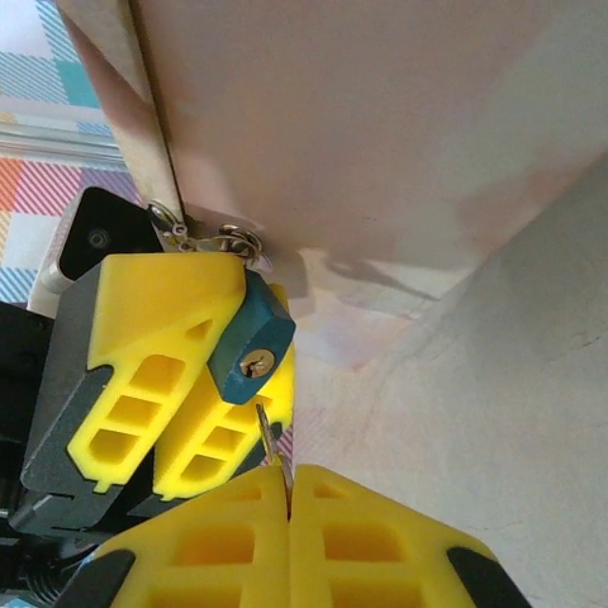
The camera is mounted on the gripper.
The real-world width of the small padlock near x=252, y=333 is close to 1.5 centimeters.
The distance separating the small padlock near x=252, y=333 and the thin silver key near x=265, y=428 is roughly 3.4 centimeters.
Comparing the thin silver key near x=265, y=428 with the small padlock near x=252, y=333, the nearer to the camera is the small padlock.
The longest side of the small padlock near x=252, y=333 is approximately 2.7 centimeters.
